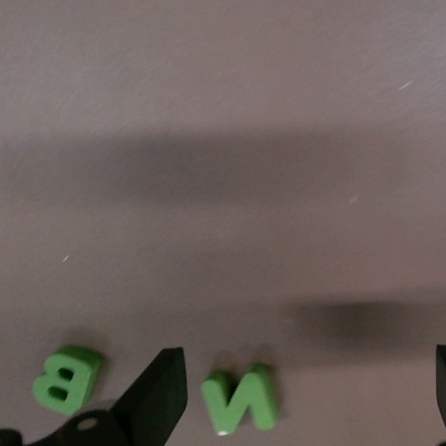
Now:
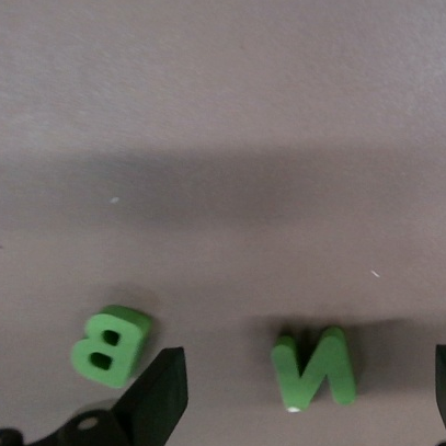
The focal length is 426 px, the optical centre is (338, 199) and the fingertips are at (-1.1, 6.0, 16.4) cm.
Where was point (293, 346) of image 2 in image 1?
[222, 381]
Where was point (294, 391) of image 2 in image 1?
[222, 418]
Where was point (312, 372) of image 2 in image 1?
[237, 402]
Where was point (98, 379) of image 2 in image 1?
[56, 408]
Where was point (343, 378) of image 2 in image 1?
[263, 407]
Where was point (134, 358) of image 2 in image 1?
[86, 391]
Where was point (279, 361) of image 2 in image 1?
[208, 394]
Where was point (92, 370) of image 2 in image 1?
[51, 401]
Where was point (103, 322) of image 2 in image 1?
[59, 361]
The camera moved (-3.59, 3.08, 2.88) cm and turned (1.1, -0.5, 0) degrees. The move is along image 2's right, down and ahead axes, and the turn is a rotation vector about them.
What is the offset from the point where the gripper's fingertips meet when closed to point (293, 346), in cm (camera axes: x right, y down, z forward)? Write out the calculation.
Same point in image 1: (222, 381)
Lens distortion: small
Without the rotation = (222, 381) rotated by (-1.1, 0.5, 0) degrees = (225, 390)
Parallax in x = 225 − 293 = -68 px
Pixels from centre = 225 − 338 = -113 px
Depth = (focal length × move right − pixels from centre × move ahead) / parallax = (426 × (-3.59) − (-113) × 2.88) / (-68) = (-1529.34 − (-325.44)) / (-68) = -1203.9 / (-68) = 17.7 cm
Right of the camera = (x − centre x) × depth / focal length = (293 − 338) × 17.7 / 426 = -1.9 cm
Down from the camera = (y − centre y) × depth / focal length = (346 − 199) × 17.7 / 426 = 6.1 cm
From the fingertips = (right, down, depth) − fingertips = (-1.9, 6.1, 17.7) − (-1.1, 6.0, 16.4) = (-0.8, 0.1, 1.3) cm
Would the fingertips close on that exact spot? maybe
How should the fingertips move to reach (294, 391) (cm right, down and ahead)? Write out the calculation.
Same point in image 1: (222, 418)
Lens distortion: small
Without the rotation = (222, 418) rotated by (-1.1, 0.5, 0) degrees = (225, 428)
Parallax in x = 225 − 294 = -69 px
Pixels from centre = 225 − 338 = -113 px
Depth = (focal length × move right − pixels from centre × move ahead) / parallax = (426 × (-3.59) − (-113) × 2.88) / (-69) = (-1529.34 − (-325.44)) / (-69) = -1203.9 / (-69) = 17.4 cm
Right of the camera = (x − centre x) × depth / focal length = (294 − 338) × 17.4 / 426 = -1.8 cm
Down from the camera = (y − centre y) × depth / focal length = (391 − 199) × 17.4 / 426 = 7.8 cm
From the fingertips = (right, down, depth) − fingertips = (-1.8, 7.8, 17.4) − (-1.1, 6.0, 16.4) = (-0.7, 1.8, 1.0) cm
Would the fingertips close on that exact spot? no
